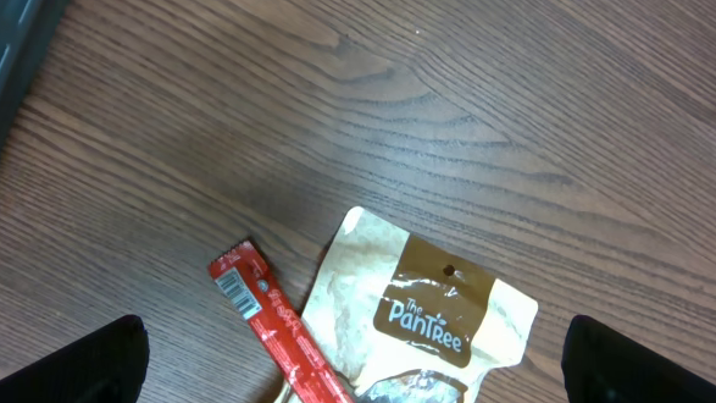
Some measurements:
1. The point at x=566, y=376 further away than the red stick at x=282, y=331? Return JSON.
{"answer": false}
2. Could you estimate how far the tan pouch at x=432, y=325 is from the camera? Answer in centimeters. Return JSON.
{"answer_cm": 25.8}
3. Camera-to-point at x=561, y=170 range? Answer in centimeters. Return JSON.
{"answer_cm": 27.8}
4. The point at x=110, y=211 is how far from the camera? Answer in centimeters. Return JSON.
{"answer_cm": 24.2}
